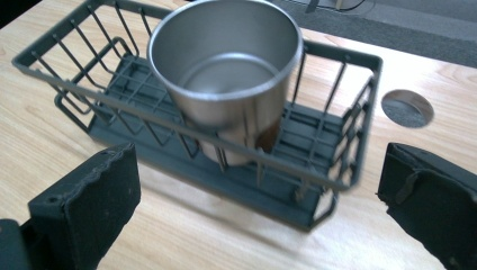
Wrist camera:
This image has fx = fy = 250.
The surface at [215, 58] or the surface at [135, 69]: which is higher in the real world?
the surface at [215, 58]
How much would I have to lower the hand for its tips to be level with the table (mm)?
about 111 millimetres
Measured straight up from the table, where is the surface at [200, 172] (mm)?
about 15 millimetres
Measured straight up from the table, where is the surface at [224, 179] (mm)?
about 16 millimetres
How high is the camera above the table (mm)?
about 211 millimetres
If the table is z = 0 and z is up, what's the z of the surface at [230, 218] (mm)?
about 0 millimetres
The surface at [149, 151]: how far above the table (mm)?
about 15 millimetres
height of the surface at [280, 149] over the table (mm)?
about 32 millimetres
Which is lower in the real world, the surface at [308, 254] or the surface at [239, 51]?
the surface at [308, 254]
